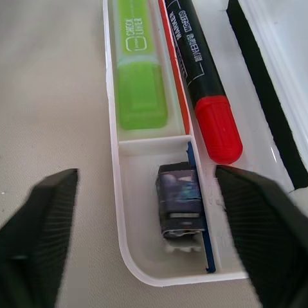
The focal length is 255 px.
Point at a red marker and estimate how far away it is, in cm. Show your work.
Location: (206, 83)
Edges: (186, 85), (218, 75)
Apparent size = sqrt((218 - 186)**2 + (85 - 75)**2) = 34 px
Real size ~ 1.7 cm
Distance from the camera = focal length * real size / apparent size = 255 * 1.7 / 34 = 12.8 cm
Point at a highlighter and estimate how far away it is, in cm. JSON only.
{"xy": [139, 71], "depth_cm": 14.2}
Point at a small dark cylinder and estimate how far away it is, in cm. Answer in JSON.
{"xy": [179, 200], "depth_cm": 10.9}
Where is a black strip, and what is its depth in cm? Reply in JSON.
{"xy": [264, 96], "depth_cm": 14.4}
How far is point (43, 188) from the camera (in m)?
0.078
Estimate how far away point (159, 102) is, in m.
0.135
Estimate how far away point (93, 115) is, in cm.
14.2
